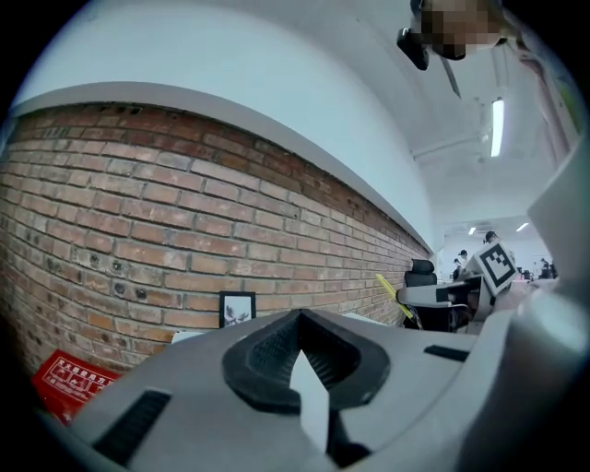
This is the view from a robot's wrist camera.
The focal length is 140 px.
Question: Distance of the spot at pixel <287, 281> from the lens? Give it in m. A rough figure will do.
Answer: 0.50 m

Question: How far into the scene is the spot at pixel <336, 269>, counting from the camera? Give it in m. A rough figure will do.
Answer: 0.65 m

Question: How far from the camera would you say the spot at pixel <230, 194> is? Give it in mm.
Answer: 414 mm

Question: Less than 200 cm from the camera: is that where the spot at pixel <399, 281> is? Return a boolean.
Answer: True

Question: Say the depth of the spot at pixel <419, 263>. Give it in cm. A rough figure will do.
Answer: 124 cm

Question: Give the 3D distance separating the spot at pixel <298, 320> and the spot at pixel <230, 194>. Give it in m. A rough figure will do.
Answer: 0.44 m

